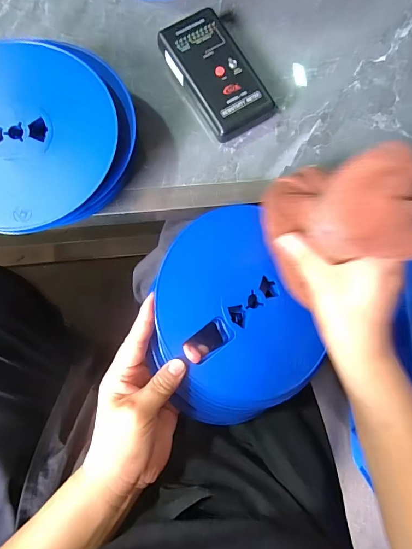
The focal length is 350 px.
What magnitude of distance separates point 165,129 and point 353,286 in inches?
9.92

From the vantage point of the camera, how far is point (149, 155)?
373 mm

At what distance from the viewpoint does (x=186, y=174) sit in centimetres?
37.0

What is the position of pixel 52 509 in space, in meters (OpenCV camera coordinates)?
(-0.117, 0.180, 0.269)

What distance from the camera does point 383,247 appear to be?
22.8 cm

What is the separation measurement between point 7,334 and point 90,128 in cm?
23.0

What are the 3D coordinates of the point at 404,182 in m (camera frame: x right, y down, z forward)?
(0.123, -0.057, 0.217)

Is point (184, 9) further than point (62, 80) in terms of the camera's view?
Yes

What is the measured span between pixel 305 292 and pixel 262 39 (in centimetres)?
30.3

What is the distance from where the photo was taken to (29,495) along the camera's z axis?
334mm

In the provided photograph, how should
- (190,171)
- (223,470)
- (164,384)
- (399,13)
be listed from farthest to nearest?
(399,13) → (190,171) → (223,470) → (164,384)

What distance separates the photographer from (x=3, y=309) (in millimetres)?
384

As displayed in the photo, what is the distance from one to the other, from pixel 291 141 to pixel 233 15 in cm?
16.5

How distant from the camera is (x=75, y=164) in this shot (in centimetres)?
30.5

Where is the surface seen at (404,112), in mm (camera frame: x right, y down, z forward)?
(225, -183, 395)

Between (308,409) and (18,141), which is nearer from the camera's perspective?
(18,141)

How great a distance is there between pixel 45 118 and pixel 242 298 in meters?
0.237

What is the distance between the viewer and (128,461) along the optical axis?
0.879 feet

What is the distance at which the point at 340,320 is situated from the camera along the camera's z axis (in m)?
0.276

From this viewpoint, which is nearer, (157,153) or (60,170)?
(60,170)

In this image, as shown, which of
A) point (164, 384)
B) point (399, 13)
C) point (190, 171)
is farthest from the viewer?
point (399, 13)

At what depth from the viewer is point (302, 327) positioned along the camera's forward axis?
327mm

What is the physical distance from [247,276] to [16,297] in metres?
0.274
